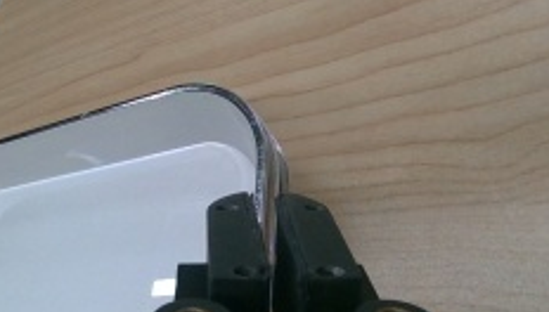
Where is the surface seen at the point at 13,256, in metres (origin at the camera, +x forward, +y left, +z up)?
(0.175, 0.094, -0.036)

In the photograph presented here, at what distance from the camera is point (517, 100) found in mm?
135

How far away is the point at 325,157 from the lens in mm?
151

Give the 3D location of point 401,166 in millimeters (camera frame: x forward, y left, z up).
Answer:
(139, -33, -3)

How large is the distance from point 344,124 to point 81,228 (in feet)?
0.305

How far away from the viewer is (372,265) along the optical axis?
0.129m

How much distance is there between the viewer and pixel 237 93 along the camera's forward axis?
0.589ft

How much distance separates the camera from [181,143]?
16.5 cm

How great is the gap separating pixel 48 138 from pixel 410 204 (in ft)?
0.392

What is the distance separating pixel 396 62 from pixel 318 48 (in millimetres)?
28

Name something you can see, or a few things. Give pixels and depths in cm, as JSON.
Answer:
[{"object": "tray", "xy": [79, 265], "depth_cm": 16.1}]

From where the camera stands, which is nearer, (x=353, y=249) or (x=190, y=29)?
(x=353, y=249)

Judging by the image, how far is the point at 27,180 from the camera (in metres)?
0.189

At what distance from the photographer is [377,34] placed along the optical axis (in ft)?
0.544

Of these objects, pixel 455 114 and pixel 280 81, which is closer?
pixel 455 114

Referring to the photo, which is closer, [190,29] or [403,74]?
[403,74]

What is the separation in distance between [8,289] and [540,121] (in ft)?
0.555

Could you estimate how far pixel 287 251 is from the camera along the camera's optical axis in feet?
0.273
